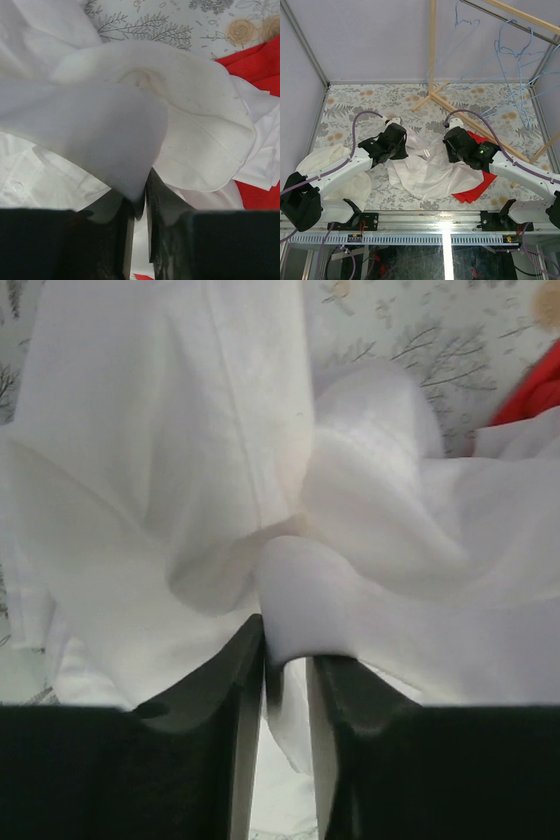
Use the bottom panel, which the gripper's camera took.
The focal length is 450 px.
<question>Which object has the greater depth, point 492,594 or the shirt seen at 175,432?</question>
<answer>point 492,594</answer>
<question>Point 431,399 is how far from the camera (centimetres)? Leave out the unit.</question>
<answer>26.7</answer>
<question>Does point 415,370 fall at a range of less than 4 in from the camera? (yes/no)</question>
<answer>No.</answer>
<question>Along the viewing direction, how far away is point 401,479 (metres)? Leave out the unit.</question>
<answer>0.148</answer>
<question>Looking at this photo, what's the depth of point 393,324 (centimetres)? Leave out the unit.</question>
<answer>25.5</answer>
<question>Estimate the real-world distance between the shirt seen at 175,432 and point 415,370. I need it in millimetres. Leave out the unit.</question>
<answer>186</answer>
